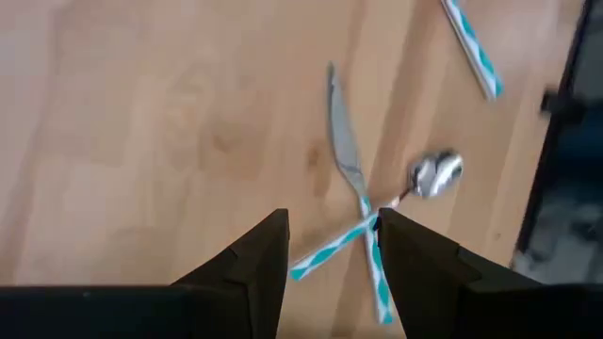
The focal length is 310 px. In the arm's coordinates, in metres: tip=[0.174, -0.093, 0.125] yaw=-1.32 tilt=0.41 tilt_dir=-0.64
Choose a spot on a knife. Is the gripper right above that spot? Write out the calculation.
Knife: pixel (344, 154)
Spot straight below the gripper: (263, 182)
Error right in the image ≈ 0.067 m
Error up in the image ≈ 0.020 m
Image right, in the arm's axes = (cos(yaw), sin(yaw)) = (cos(-1.32), sin(-1.32)) = (0.248, -0.969)
Image up, in the arm's axes = (-sin(yaw), cos(yaw)) = (0.969, 0.248)
Move = error right * image right + error up * image up = 0.067 * (0.248, -0.969) + 0.020 * (0.969, 0.248) = (0.036, -0.060) m
Target = tip + move = (0.174, -0.093) + (0.036, -0.060) = (0.210, -0.153) m
Length of the move = sqrt(0.036^2 + (-0.060)^2) = 0.070 m
Lined up (within 0.02 m)? 0.070 >= 0.02, so no
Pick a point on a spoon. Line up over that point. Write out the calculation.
Spoon: pixel (435, 176)
Spot straight below the gripper: (263, 182)
Error right in the image ≈ 0.154 m
Error up in the image ≈ 0.000 m
Image right, in the arm's axes = (cos(yaw), sin(yaw)) = (cos(-1.32), sin(-1.32)) = (0.248, -0.969)
Image up, in the arm's axes = (-sin(yaw), cos(yaw)) = (0.969, 0.248)
Move = error right * image right + error up * image up = 0.154 * (0.248, -0.969) + 0.000 * (0.969, 0.248) = (0.038, -0.149) m
Target = tip + move = (0.174, -0.093) + (0.038, -0.149) = (0.212, -0.242) m
Length of the move = sqrt(0.038^2 + (-0.149)^2) = 0.154 m
Lined up to begin with (within 0.02 m)? 0.154 >= 0.02, so no
